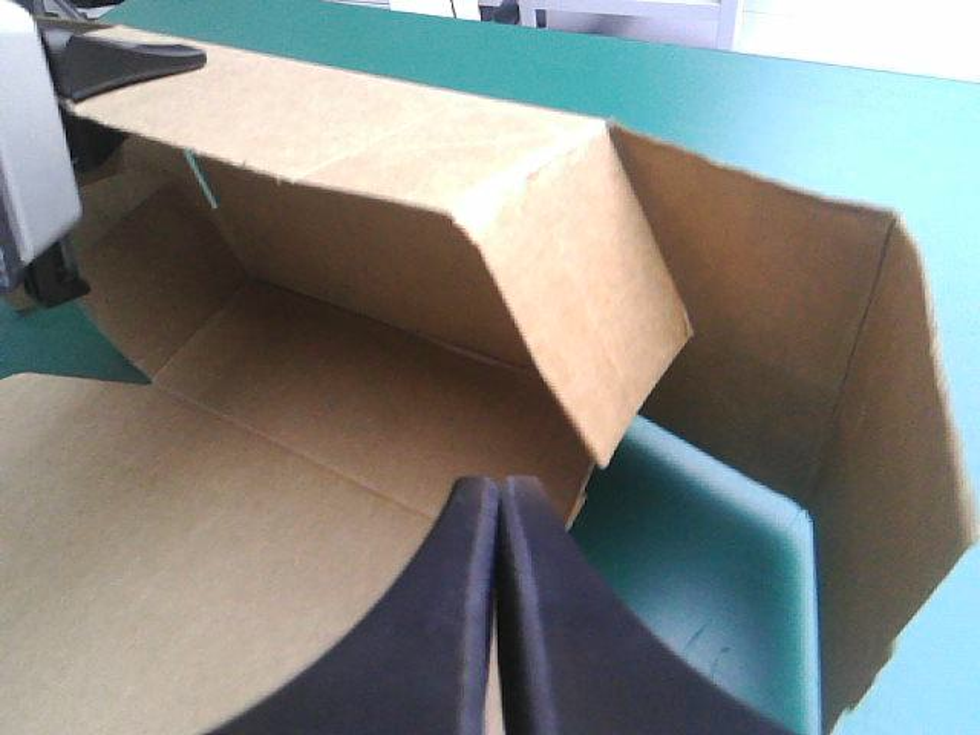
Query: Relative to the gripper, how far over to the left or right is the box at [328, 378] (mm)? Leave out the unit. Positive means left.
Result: +97
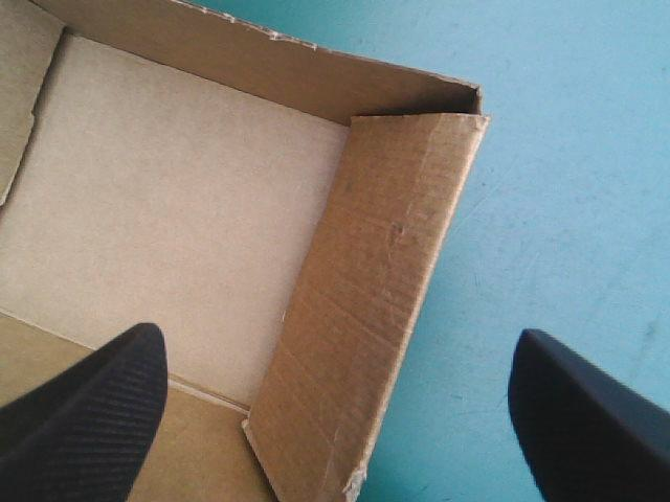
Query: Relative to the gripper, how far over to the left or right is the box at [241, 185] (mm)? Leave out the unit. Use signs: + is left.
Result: +57
